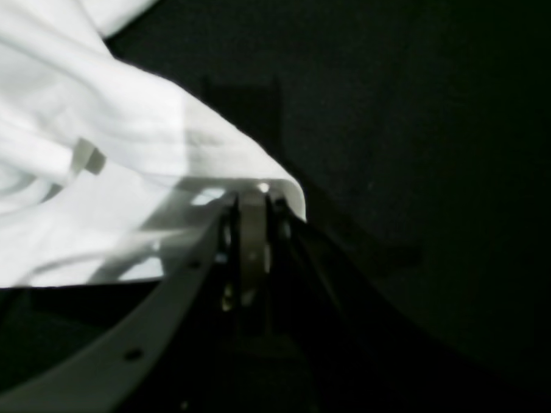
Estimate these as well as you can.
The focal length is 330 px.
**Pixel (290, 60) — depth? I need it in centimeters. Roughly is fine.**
16 cm from the camera.

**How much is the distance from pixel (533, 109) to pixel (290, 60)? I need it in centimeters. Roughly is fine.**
Roughly 16 cm in a straight line.

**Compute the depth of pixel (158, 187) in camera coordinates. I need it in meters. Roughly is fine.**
It's 0.12 m away.

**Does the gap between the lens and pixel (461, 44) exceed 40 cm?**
Nope

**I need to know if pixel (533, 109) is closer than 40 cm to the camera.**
Yep

